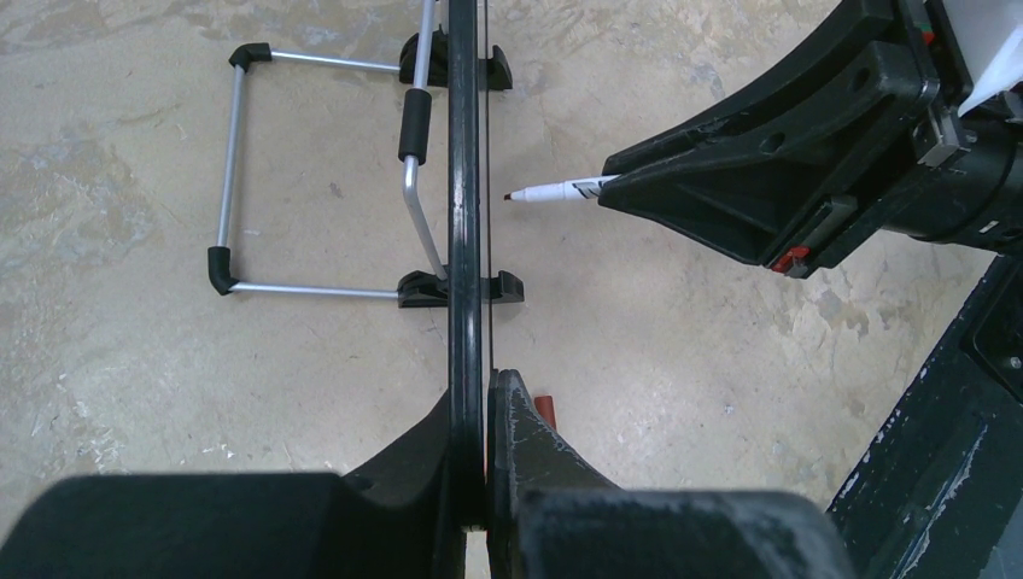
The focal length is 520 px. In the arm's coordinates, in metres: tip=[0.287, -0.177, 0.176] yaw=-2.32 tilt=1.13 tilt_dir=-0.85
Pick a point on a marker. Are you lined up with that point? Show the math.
Marker: at (573, 189)
Where the gripper would land, going straight down: (443, 410)
Offset right in the picture ≈ 0.050 m
Offset up in the picture ≈ 0.098 m
Picture right, in the arm's axes = (cos(yaw), sin(yaw)) = (cos(-2.32), sin(-2.32)) = (-0.681, -0.732)
Picture up, in the arm's axes = (-sin(yaw), cos(yaw)) = (0.732, -0.681)
Move = offset right × picture right + offset up × picture up = 0.050 × (-0.681, -0.732) + 0.098 × (0.732, -0.681) = (0.038, -0.103) m
New position = tip + move = (0.287, -0.177) + (0.038, -0.103) = (0.325, -0.280) m
Length of the move = √(0.038² + (-0.103)²) = 0.110 m
Lined up (within 0.02 m)? 0.110 ≥ 0.02, so no
